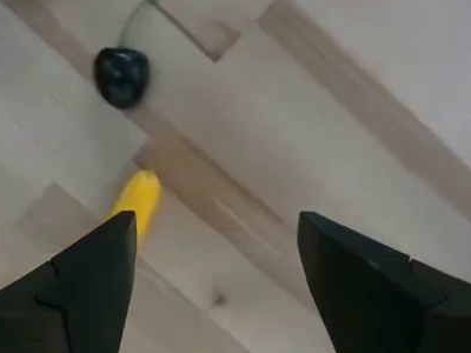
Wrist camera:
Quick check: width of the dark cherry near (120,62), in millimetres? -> 21
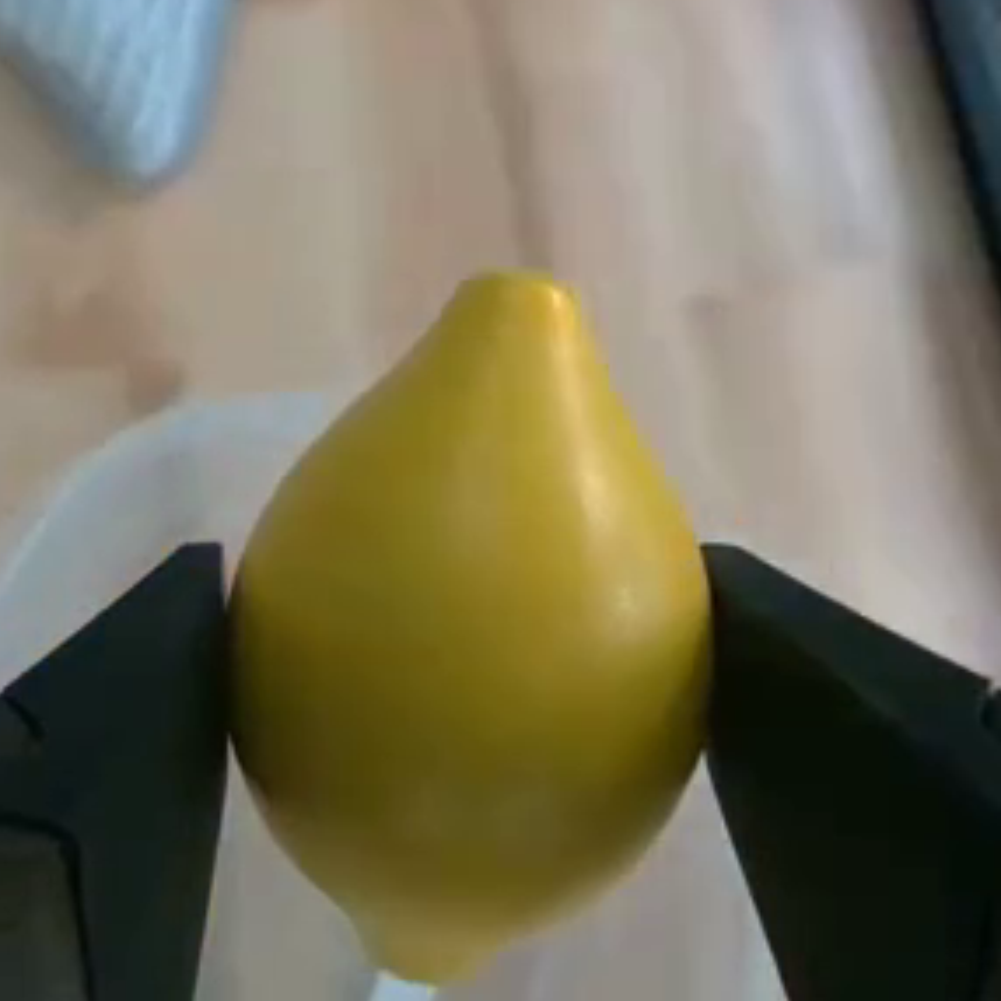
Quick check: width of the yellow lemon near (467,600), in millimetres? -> 41
